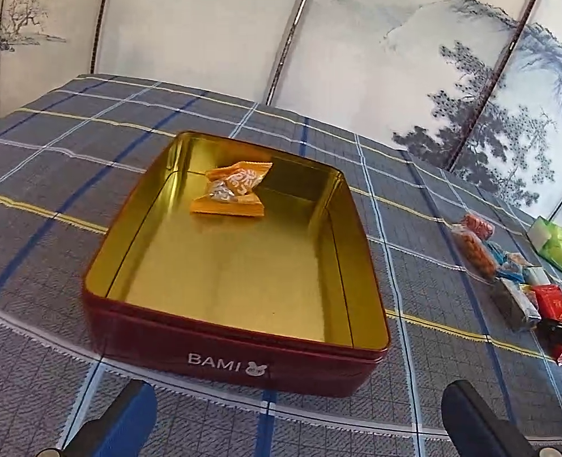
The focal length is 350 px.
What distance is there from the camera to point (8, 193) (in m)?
0.27

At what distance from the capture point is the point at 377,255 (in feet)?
1.15

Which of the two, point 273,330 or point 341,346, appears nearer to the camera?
point 341,346

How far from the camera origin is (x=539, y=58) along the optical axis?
64.8 cm

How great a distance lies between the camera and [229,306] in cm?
24.1

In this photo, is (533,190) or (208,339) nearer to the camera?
(208,339)

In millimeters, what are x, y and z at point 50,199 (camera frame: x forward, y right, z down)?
(278, -217, -35)

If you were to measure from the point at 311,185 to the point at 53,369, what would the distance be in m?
0.30

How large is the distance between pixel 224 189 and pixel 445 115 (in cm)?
70.5

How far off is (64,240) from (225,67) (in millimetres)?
677

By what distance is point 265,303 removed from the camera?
0.25 meters

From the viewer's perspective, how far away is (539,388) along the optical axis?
25.4cm

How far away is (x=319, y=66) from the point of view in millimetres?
770

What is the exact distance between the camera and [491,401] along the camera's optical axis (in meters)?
0.23

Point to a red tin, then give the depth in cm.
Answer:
(234, 266), 27.6 cm

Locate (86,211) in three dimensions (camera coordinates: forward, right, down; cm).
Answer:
(27.9, -17.3, -2.1)

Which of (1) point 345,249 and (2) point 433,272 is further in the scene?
(2) point 433,272

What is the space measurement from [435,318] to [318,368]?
6.69 inches
